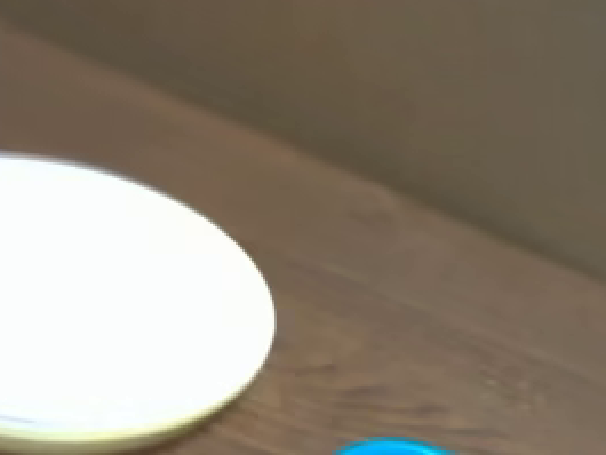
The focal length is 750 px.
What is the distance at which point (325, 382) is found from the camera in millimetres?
383

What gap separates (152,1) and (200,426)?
400 millimetres

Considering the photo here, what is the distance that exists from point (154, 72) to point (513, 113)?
0.966ft

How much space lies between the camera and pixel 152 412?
1.036 ft

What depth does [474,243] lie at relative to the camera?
586 mm

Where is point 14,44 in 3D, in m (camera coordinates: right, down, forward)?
(-0.213, -0.137, 0.632)

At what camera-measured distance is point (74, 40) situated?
66.5 centimetres

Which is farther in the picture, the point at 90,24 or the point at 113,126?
the point at 90,24

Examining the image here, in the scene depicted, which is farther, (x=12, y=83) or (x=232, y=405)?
(x=12, y=83)

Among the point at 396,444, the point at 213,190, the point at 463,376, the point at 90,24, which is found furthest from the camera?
the point at 90,24

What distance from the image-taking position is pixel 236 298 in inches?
15.50

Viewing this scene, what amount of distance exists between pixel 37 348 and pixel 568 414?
11.31 inches

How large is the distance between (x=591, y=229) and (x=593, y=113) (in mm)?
99

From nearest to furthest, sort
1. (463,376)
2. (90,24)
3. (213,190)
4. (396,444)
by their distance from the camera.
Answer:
1. (396,444)
2. (463,376)
3. (213,190)
4. (90,24)

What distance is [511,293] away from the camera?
531 mm

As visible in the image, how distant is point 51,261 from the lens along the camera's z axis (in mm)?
397

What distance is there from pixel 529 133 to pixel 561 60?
6.1cm

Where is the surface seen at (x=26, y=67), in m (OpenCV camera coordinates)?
(-0.196, -0.114, 0.601)

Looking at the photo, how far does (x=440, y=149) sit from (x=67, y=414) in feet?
1.27

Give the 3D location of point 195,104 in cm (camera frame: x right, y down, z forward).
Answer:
(-8.4, -9.9, 65.0)

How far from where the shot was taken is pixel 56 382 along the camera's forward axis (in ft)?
1.06

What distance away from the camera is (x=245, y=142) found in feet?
2.00

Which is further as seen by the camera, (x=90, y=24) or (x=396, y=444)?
(x=90, y=24)
